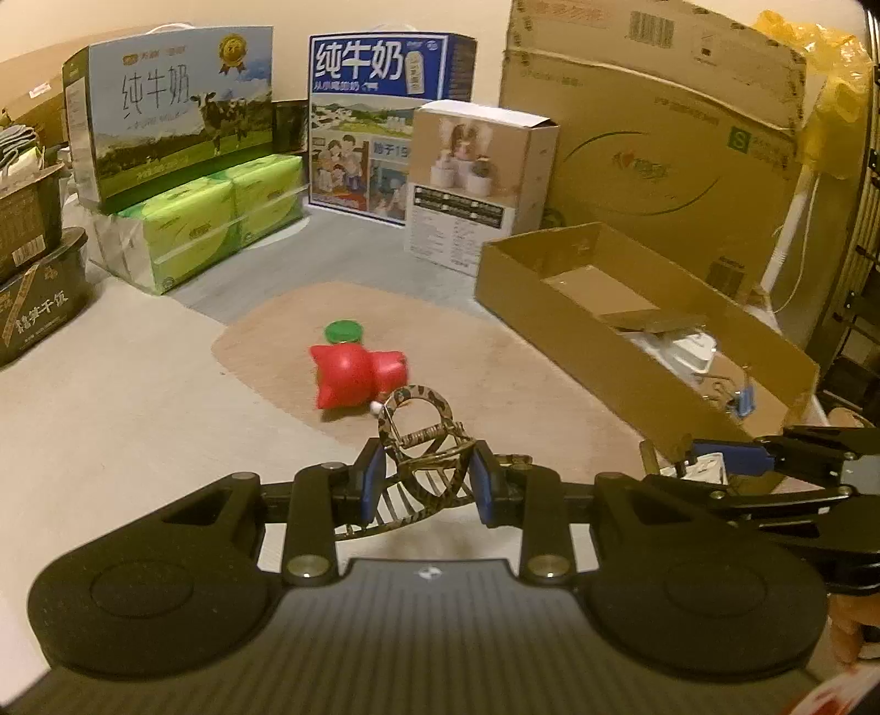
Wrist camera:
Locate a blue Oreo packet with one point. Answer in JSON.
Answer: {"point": null}
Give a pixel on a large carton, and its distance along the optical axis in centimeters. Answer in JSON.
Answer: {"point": [660, 154], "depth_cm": 40.4}
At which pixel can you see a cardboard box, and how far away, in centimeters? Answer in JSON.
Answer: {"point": [550, 297], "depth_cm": 33.3}
